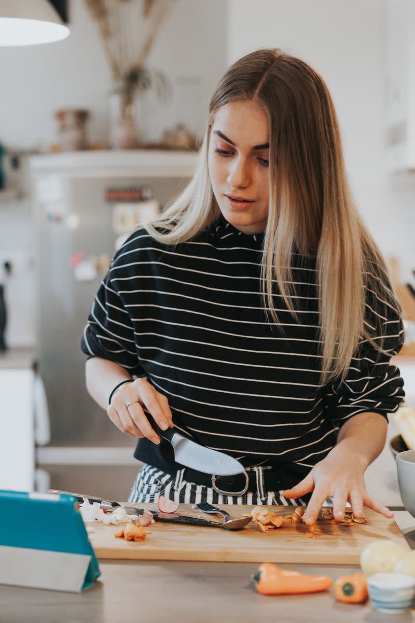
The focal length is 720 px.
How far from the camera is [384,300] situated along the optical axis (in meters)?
1.17

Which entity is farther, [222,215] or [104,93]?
[104,93]

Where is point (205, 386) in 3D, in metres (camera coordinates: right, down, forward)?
(0.00, 0.12, 1.14)

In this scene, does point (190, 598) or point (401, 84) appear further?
point (401, 84)

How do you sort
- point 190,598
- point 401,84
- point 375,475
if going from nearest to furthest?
point 190,598 → point 375,475 → point 401,84

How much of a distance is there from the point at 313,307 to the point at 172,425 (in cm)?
31

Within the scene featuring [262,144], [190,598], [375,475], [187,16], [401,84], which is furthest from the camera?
[187,16]

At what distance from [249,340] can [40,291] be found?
2.09 m

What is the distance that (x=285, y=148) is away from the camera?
106 cm

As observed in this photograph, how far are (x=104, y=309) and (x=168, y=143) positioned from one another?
6.69 ft

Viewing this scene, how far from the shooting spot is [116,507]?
972 millimetres

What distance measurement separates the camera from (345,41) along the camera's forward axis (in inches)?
107

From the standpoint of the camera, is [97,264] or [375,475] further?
[97,264]

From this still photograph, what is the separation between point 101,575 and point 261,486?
1.24 feet

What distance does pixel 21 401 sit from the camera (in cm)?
298

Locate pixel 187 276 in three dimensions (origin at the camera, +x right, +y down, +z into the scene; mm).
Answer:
(-33, -59, 1193)

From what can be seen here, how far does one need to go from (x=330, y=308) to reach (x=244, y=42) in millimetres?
1904

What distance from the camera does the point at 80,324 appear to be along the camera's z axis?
10.1 feet

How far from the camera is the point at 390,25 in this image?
2.69m

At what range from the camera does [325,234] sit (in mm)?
1128

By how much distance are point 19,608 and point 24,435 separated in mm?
2342

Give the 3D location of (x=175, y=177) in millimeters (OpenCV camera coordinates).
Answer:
(-136, -563, 3025)

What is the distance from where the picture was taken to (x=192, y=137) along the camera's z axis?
3287 millimetres
